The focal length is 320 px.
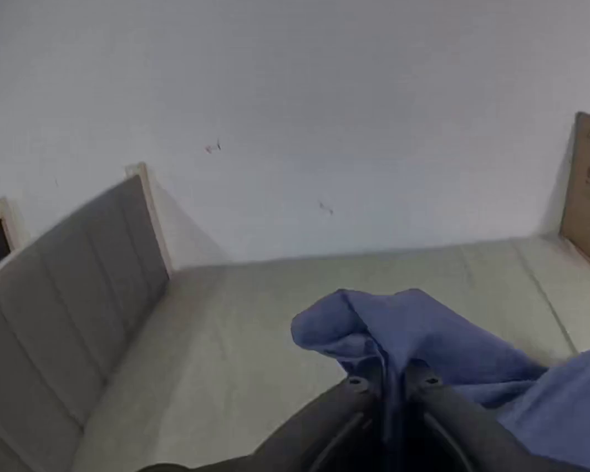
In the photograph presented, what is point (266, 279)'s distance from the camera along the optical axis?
98.4 centimetres

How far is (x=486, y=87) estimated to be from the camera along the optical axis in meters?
0.76

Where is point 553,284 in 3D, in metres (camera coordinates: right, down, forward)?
(0.726, 0.153, 0.681)

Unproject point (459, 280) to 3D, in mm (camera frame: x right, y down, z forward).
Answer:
(461, 132, 805)

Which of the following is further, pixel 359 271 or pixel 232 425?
pixel 359 271

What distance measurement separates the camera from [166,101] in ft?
2.97

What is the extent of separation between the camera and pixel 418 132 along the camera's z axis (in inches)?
33.82

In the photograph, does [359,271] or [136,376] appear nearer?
[136,376]

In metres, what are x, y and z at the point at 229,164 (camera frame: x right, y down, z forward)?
(-0.210, -0.217, 0.972)

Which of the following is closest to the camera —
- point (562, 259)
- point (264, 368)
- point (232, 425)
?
point (232, 425)

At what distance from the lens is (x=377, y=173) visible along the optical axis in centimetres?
93.0

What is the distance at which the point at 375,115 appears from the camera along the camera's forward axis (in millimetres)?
854

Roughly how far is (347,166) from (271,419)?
27.98 inches

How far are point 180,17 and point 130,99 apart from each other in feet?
0.98

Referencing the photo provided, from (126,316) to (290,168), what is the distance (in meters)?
0.64

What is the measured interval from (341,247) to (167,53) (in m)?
0.84

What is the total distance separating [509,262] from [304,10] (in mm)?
998

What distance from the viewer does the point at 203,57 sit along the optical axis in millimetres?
839

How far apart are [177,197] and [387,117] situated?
2.359 feet

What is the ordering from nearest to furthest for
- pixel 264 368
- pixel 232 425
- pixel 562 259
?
pixel 232 425
pixel 264 368
pixel 562 259

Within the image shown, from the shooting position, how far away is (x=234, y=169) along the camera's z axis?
0.98m

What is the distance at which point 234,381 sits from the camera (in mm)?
635

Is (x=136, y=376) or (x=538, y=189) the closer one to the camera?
(x=136, y=376)
